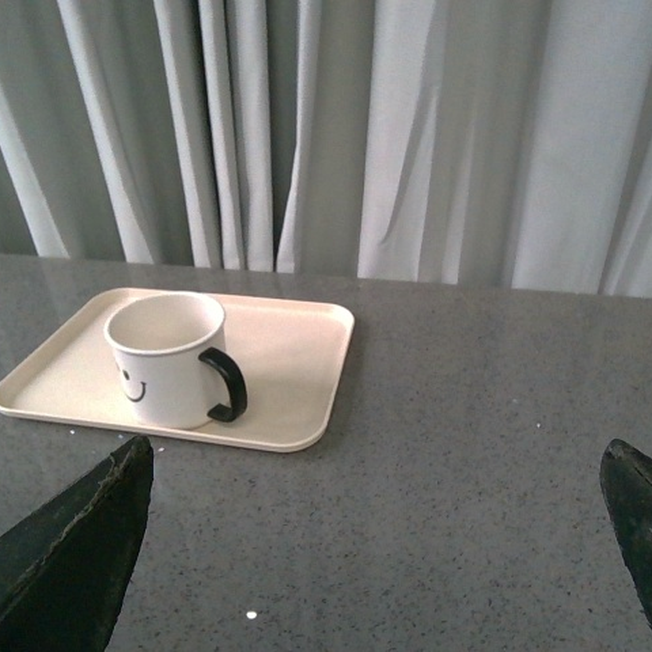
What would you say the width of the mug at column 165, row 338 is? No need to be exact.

86 millimetres

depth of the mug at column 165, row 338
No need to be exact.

484 millimetres

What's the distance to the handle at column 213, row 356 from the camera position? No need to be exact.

417 millimetres

